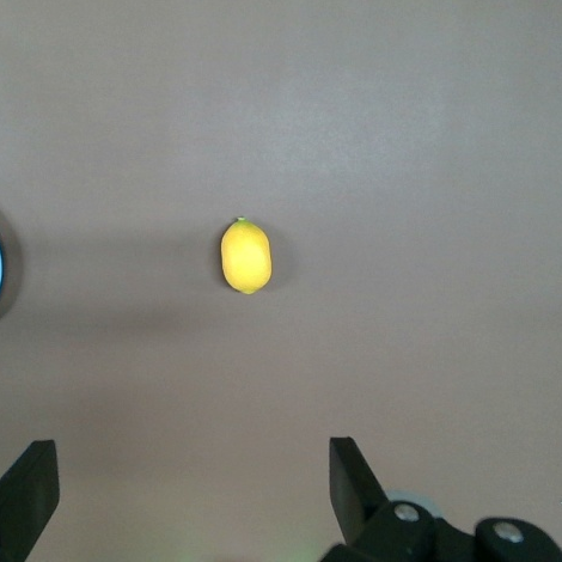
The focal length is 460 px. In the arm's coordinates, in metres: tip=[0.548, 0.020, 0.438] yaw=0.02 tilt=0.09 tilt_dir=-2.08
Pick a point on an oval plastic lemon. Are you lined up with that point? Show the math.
Oval plastic lemon: at (244, 248)
Going straight down, the gripper lands at: (226, 264)
Offset right in the image ≈ 0.020 m
Offset up in the image ≈ 0.021 m
Image right, in the arm's axes = (cos(yaw), sin(yaw)) = (cos(0.02), sin(0.02)) = (1.000, 0.020)
Image up, in the arm's axes = (-sin(yaw), cos(yaw)) = (-0.020, 1.000)
Move = offset right × image right + offset up × image up = 0.020 × (1.000, 0.020) + 0.021 × (-0.020, 1.000) = (0.020, 0.021) m
Target = tip + move = (0.548, 0.020) + (0.020, 0.021) = (0.568, 0.041) m
Length of the move = √(0.020² + 0.021²) = 0.029 m
Lined up (within 0.02 m)? 0.029 ≥ 0.02, so no
